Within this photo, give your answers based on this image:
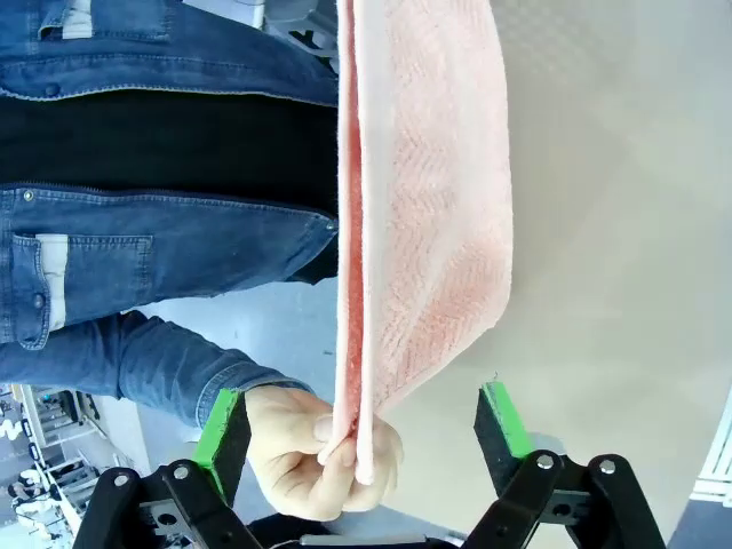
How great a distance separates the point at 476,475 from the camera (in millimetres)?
595

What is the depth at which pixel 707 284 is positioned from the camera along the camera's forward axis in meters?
0.393

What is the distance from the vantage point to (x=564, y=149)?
473 millimetres

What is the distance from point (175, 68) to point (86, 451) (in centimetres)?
544.8

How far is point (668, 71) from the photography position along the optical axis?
377 mm

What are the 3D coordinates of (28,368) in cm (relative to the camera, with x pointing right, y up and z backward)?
(-37.2, -9.7, -34.4)

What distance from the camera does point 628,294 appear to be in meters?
0.454

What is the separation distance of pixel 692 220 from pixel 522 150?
24.5 centimetres

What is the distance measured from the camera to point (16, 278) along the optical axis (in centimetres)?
29.2

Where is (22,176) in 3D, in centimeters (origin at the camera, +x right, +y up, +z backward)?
(-30.9, 9.4, -27.5)

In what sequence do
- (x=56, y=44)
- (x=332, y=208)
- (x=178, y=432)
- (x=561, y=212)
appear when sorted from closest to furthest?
(x=56, y=44), (x=561, y=212), (x=332, y=208), (x=178, y=432)

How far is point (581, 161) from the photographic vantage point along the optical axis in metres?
0.463

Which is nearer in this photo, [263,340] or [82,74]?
[82,74]

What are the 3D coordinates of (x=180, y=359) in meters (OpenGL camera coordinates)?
(-0.190, -0.081, -0.395)

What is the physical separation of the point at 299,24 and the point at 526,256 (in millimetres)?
1255

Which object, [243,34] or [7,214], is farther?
[243,34]

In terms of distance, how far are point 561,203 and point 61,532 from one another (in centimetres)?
569.4

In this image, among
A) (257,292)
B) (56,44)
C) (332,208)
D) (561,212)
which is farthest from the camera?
(257,292)

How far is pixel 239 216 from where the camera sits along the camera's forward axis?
0.463m

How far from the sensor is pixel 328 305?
181.5 centimetres

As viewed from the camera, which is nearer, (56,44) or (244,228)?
(56,44)

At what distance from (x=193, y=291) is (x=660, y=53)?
675mm

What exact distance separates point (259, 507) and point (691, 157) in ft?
9.040
